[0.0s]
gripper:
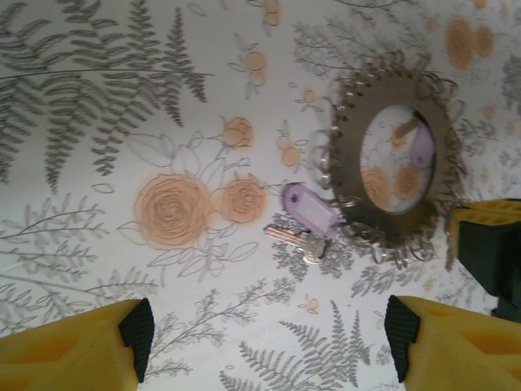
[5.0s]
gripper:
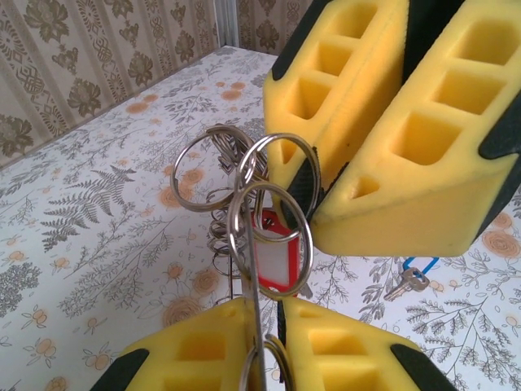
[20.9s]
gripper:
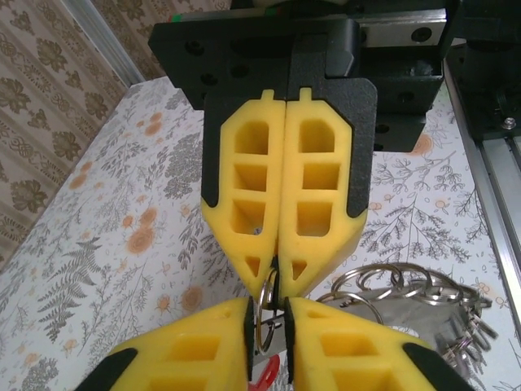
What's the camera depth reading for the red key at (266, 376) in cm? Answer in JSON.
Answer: {"value_cm": 28.7}
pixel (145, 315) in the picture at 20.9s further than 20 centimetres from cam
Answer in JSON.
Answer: {"value": true}
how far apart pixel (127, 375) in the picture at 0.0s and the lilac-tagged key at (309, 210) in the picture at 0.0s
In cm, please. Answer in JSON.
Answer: {"value_cm": 15.1}
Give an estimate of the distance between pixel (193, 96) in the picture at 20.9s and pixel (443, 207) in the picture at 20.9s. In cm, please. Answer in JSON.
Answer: {"value_cm": 30.7}
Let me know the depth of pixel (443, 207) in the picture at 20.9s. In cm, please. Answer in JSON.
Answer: {"value_cm": 33.7}
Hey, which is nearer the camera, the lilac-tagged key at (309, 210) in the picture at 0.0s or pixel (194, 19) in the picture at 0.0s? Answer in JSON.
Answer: {"value": "pixel (194, 19) in the picture at 0.0s"}
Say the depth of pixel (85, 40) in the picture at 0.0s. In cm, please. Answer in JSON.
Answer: {"value_cm": 14.6}
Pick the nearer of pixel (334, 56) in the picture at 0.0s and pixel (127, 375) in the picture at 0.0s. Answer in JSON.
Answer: {"value": "pixel (127, 375) in the picture at 0.0s"}
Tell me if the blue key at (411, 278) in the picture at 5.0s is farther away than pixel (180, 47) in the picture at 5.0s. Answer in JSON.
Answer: {"value": false}
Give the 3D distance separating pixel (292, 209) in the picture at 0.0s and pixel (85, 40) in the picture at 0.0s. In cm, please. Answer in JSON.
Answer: {"value_cm": 14.3}
